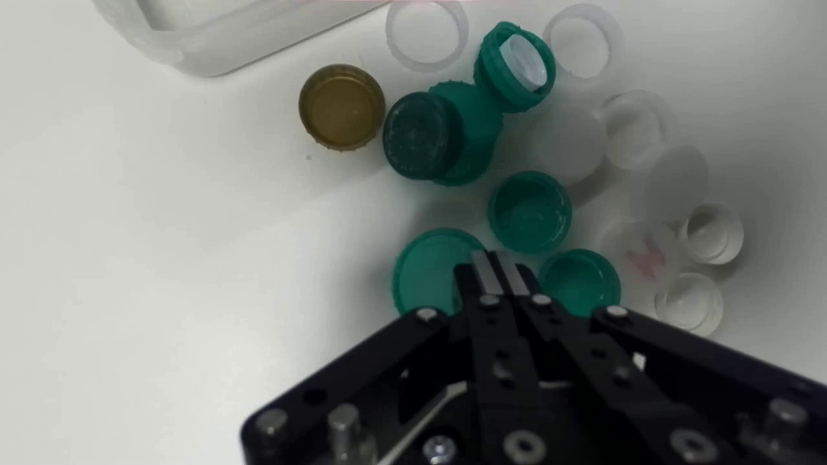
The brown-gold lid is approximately 4.0 cm in width.
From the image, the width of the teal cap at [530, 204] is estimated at 4.2 cm.
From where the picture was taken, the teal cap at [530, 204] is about 22.1 cm away.
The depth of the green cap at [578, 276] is 22.1 cm.
